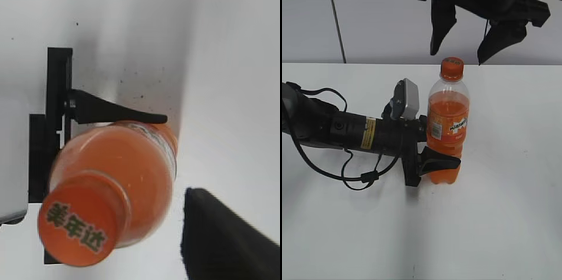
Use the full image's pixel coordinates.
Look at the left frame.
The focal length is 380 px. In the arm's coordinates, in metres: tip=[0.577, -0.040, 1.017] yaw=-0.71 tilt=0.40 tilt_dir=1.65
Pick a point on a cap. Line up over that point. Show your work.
Cap: pixel (78, 228)
Where the gripper would land: (91, 214)
Offset right in the picture ≈ -0.005 m
Offset up in the picture ≈ -0.004 m
Picture right, in the arm's axes = (cos(yaw), sin(yaw)) = (cos(-0.71), sin(-0.71)) = (0.758, -0.652)
Picture up, in the arm's axes = (-sin(yaw), cos(yaw)) = (0.652, 0.758)
Move = offset right × picture right + offset up × picture up = -0.005 × (0.758, -0.652) + (-0.004) × (0.652, 0.758) = (-0.006, 0.000) m
New position = tip + move = (0.577, -0.040) + (-0.006, 0.000) = (0.571, -0.040) m
Distance to move = √((-0.006)² + 0.000²) = 0.006 m
Lined up already (within 0.02 m)? 0.006 < 0.02, so yes
